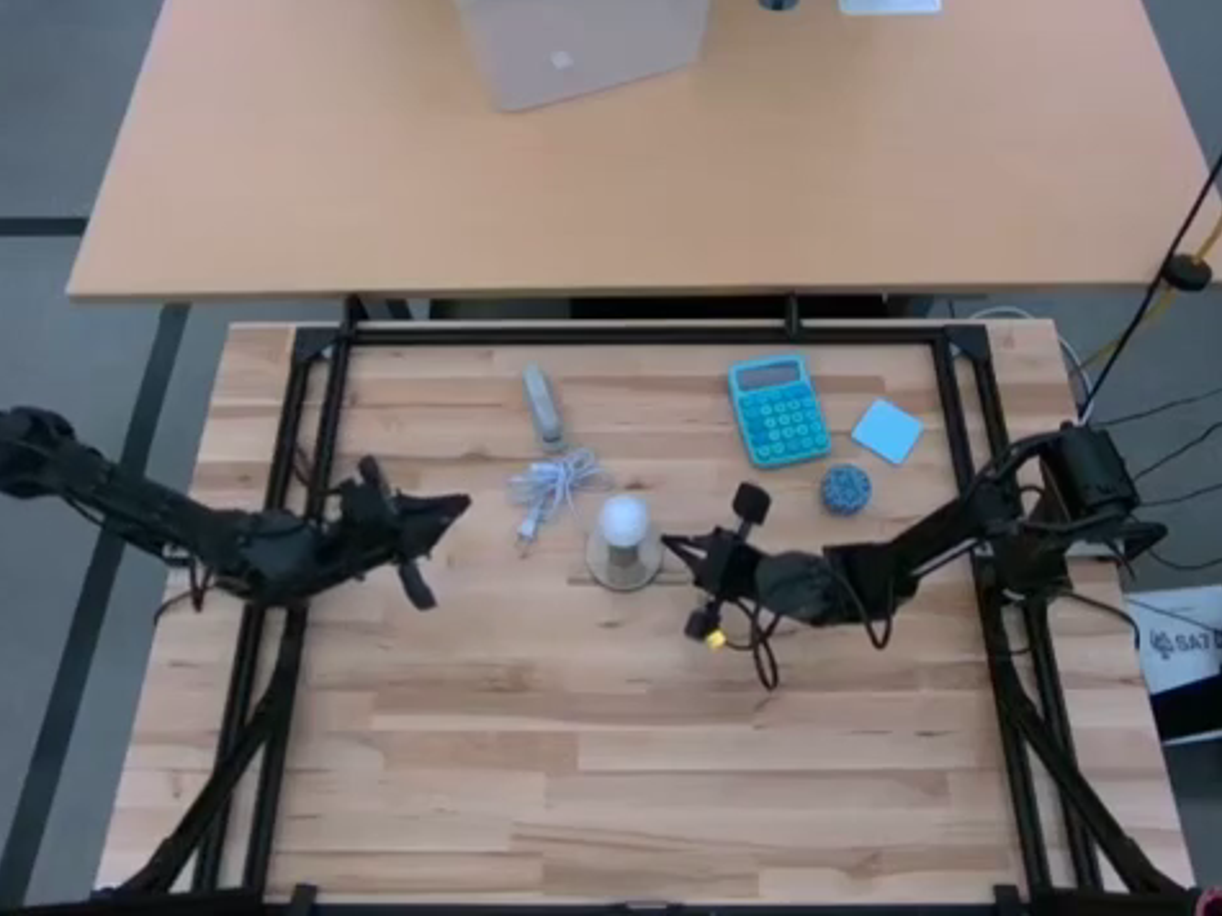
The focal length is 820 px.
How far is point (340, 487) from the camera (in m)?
0.822
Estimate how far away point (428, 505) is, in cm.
88.6
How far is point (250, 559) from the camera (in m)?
0.768
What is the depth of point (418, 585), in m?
0.821
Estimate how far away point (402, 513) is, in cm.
88.3
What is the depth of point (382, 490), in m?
0.907
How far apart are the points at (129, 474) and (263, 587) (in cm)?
18.8
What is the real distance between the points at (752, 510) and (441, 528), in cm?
34.3
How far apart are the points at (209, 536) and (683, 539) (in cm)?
50.5
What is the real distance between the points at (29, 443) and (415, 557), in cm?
39.3
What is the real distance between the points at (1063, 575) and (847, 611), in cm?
25.5
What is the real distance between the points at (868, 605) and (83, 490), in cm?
78.2
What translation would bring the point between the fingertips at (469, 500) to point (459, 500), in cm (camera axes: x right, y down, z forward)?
-1.0, 0.0, -0.8
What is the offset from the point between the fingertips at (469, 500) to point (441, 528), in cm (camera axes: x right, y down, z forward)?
-3.0, 3.0, -0.7
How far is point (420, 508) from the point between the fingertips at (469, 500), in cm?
5.3
